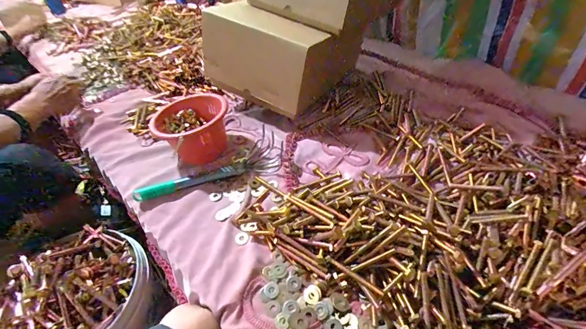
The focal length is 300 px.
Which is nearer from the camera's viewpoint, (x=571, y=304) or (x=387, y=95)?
(x=571, y=304)

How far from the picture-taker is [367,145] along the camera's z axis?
2.375ft

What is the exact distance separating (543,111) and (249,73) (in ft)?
2.748

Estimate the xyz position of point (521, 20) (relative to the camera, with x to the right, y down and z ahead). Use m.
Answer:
(0.619, -0.391, 0.817)

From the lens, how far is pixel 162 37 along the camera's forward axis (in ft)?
3.647

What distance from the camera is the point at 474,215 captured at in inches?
20.48

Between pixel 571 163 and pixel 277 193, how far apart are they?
598mm

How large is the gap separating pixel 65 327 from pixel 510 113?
3.712 feet

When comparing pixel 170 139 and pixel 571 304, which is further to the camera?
pixel 170 139

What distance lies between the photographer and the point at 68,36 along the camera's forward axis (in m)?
1.311

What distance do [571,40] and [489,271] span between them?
2.351 ft

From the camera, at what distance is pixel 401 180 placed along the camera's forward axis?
0.637 meters

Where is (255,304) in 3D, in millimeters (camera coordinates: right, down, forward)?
(-60, 228, 490)

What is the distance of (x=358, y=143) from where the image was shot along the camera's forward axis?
73.5 centimetres

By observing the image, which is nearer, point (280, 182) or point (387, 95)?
point (280, 182)

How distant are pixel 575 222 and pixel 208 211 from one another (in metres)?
0.661

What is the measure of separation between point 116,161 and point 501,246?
2.764 ft

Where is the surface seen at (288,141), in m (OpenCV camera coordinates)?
(-0.010, -0.057, 0.741)

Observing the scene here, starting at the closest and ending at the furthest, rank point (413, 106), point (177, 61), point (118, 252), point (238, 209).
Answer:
1. point (238, 209)
2. point (118, 252)
3. point (413, 106)
4. point (177, 61)

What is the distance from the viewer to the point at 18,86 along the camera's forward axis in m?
0.878

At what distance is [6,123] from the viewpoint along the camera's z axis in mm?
676

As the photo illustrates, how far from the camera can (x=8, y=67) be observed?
129.6cm

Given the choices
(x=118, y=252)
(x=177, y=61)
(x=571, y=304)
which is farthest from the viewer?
(x=177, y=61)
